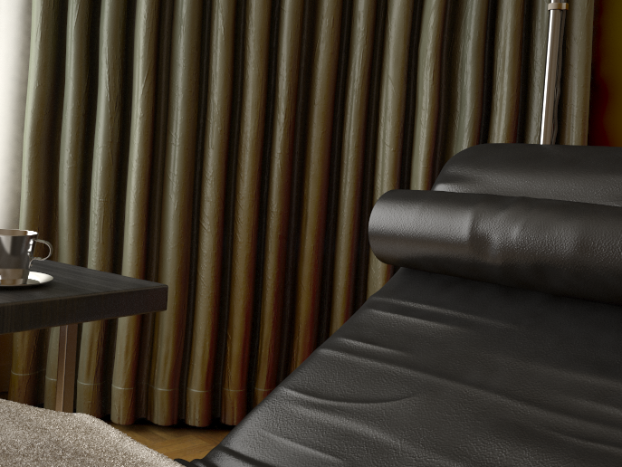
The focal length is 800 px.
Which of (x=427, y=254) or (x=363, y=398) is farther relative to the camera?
(x=427, y=254)

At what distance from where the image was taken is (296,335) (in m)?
2.23

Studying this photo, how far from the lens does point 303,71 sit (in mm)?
2205

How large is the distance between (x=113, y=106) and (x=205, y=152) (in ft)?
0.89

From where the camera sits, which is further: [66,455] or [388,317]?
[388,317]

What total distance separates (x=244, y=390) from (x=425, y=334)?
1.07m

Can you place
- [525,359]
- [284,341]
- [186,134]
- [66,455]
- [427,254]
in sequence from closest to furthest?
1. [66,455]
2. [525,359]
3. [427,254]
4. [186,134]
5. [284,341]

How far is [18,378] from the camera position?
7.12ft

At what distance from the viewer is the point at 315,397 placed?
1.16 metres

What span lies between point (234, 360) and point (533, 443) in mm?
1291

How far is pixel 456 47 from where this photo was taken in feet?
7.02

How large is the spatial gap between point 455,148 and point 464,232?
0.98 meters

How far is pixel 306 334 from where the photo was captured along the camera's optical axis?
2223 millimetres

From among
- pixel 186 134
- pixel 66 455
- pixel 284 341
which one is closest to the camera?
pixel 66 455

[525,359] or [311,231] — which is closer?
[525,359]

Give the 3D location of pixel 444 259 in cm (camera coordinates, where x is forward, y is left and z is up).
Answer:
(124, -21, -4)

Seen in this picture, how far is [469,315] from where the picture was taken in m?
1.22

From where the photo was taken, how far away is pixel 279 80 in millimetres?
2125

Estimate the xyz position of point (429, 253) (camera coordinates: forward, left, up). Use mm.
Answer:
(1260, -185, -31)

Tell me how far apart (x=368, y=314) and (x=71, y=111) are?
1167 mm

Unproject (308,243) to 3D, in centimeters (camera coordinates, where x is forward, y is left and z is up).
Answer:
(219, 1, -3)

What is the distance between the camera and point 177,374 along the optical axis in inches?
84.5

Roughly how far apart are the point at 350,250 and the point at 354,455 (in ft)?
3.90
